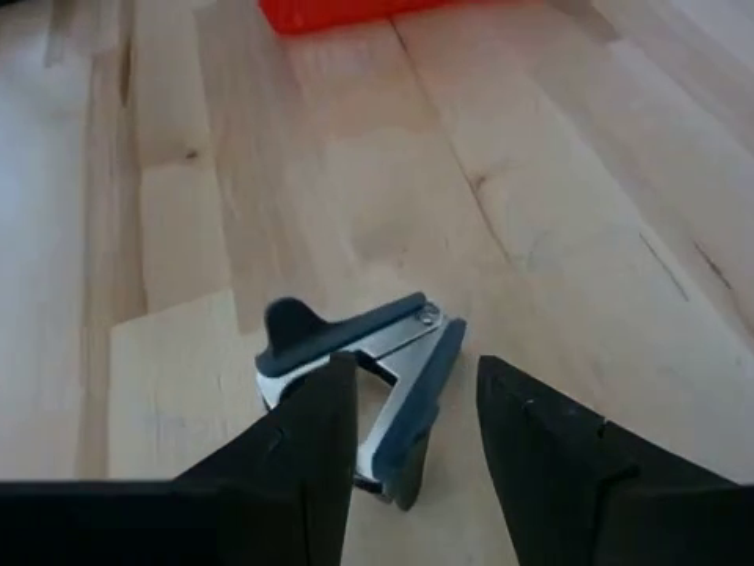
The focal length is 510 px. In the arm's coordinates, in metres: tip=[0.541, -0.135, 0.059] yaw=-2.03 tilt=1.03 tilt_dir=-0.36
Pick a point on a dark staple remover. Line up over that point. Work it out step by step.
Dark staple remover: pixel (352, 338)
Going straight down, the gripper lands at: (427, 418)
Offset right in the picture ≈ -0.018 m
Offset up in the picture ≈ 0.022 m
Picture right, in the arm's axes = (cos(yaw), sin(yaw)) = (cos(-2.03), sin(-2.03)) = (-0.443, -0.896)
Picture up, in the arm's axes = (-sin(yaw), cos(yaw)) = (0.896, -0.443)
Move = offset right · picture right + offset up · picture up = -0.018 · (-0.443, -0.896) + 0.022 · (0.896, -0.443) = (0.028, 0.006) m
Target = tip + move = (0.541, -0.135) + (0.028, 0.006) = (0.569, -0.129) m
Distance to move = √(0.028² + 0.006²) = 0.029 m
Already lined up (within 0.02 m)? 0.029 ≥ 0.02, so no
